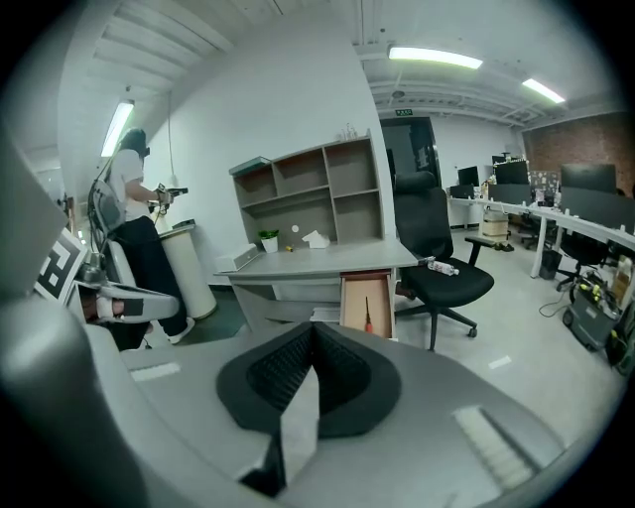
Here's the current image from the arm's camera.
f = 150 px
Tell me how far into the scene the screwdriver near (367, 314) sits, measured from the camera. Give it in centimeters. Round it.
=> Roughly 56 cm from the viewpoint.
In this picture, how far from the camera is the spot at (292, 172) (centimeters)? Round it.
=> 91 cm.
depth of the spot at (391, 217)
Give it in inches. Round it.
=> 34 in from the camera.
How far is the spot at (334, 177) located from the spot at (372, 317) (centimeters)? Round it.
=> Around 79 cm.
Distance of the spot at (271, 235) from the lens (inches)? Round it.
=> Maybe 37 in.
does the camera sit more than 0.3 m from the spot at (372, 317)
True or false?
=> True.
